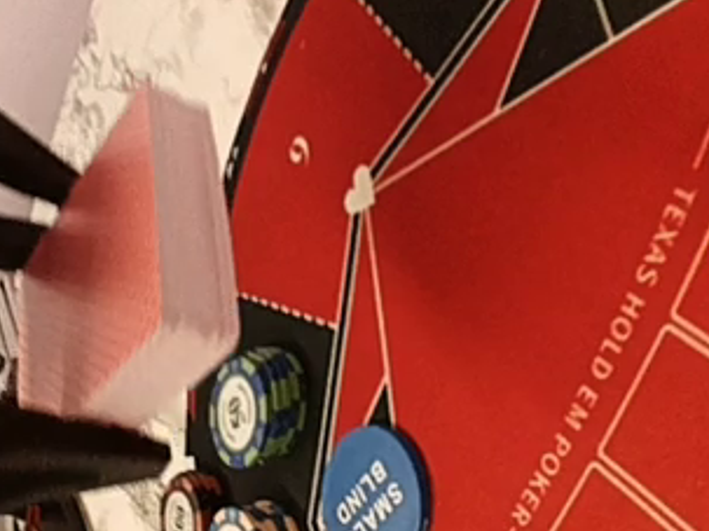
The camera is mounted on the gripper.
Prompt: In terms of distance from the camera, does point 57,286 exceed point 136,218?
Response: yes

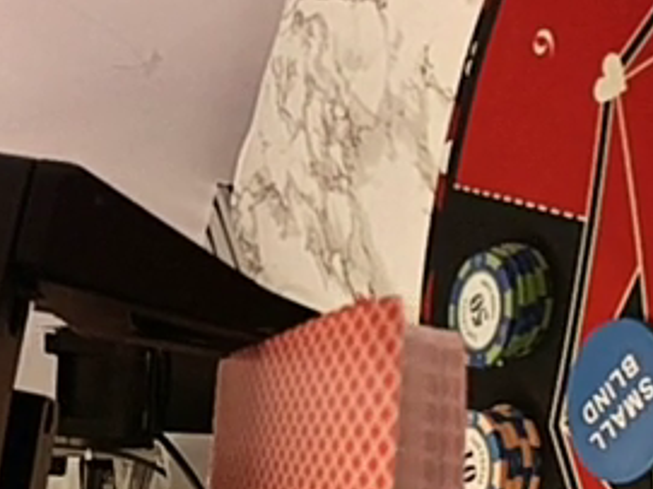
Prompt: In terms of distance from the camera, does point 66,480 exceed point 562,350?
Response: yes

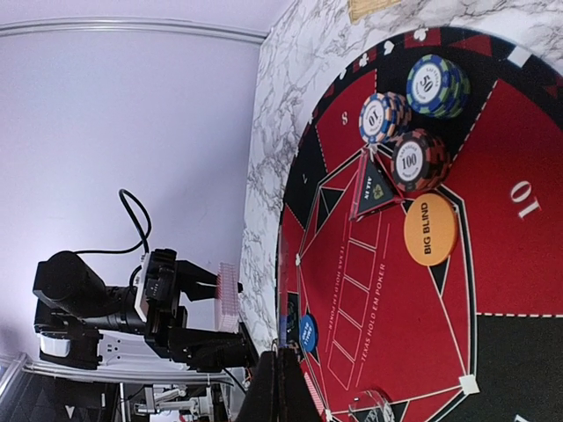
Prompt: In terms of distance from the camera, does point 267,134 exceed point 149,191?
Response: no

